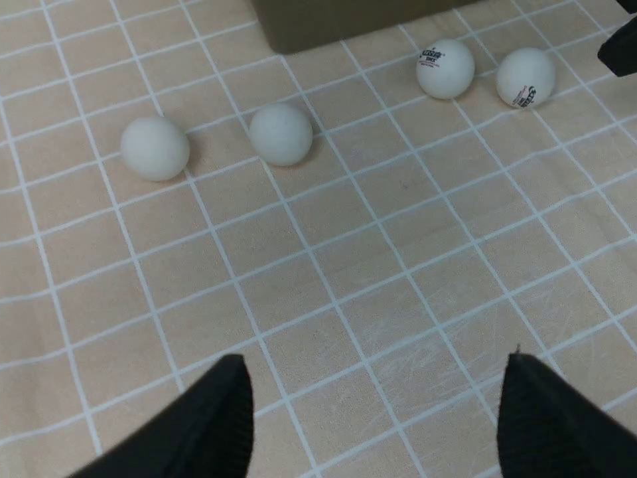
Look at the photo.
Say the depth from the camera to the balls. 364mm or so.
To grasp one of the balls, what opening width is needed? Somewhere near 40mm.
